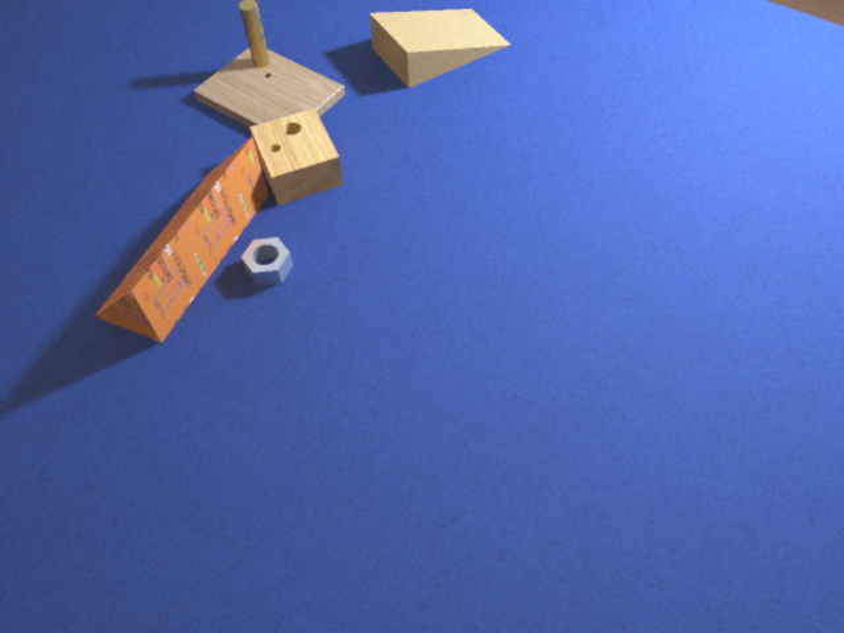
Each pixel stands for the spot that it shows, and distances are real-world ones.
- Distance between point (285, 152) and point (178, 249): 132 millimetres
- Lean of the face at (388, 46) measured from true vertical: 0°
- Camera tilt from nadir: 34°
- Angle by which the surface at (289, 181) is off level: 90°
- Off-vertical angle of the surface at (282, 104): 90°
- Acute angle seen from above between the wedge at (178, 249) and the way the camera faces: 25°
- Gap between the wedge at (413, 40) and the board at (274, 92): 54 millimetres
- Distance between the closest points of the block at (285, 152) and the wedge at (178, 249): 4 millimetres
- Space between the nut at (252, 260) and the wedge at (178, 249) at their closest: 23 millimetres
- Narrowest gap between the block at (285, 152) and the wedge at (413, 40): 101 millimetres
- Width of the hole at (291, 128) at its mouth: 15 millimetres
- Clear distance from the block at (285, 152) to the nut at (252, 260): 49 millimetres
